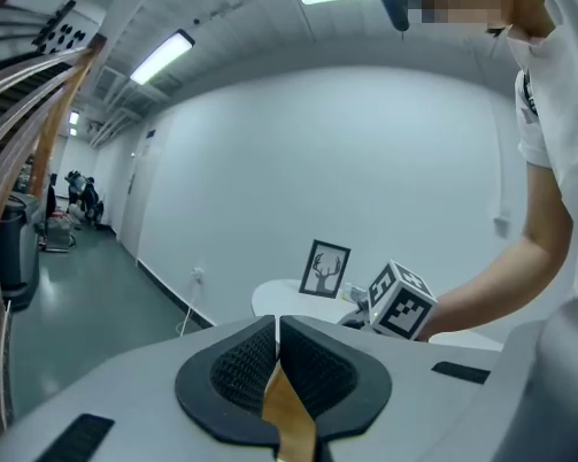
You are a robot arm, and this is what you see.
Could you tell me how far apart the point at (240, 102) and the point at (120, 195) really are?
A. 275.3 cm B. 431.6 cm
A
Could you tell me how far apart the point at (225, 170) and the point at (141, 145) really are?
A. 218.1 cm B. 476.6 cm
A
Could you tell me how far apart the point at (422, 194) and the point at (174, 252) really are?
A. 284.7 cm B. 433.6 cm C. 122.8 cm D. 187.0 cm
D
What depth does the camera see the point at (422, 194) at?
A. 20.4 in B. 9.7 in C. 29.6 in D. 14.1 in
C
